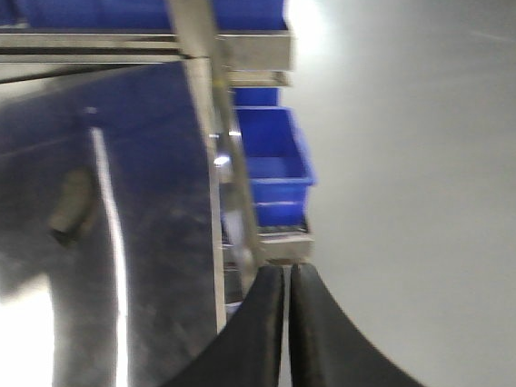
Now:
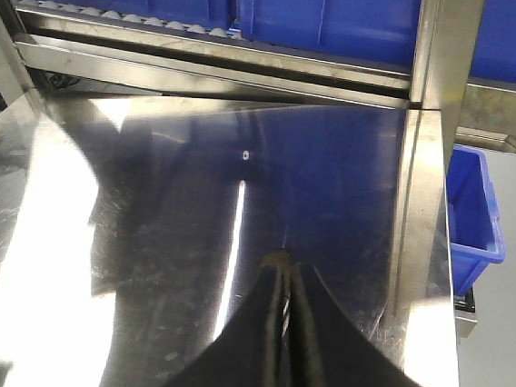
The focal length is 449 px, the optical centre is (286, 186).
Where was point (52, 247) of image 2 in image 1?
out of view
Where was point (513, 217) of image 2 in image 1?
[330, 157]
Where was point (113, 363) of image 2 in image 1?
out of view
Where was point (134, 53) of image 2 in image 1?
out of view
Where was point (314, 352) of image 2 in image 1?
on the gripper
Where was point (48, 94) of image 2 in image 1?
out of view
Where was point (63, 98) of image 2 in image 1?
out of view
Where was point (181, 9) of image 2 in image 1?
out of view
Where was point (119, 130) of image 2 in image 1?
out of view
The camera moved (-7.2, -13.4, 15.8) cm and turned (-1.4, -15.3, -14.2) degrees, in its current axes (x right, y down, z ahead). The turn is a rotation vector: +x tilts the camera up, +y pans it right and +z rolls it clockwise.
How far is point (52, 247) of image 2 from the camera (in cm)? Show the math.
Match in image 1: out of view, so can't triangulate
Depth ≈ 44.7 cm
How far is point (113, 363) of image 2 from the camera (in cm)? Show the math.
Match in image 1: out of view, so can't triangulate
Depth ≈ 35.5 cm
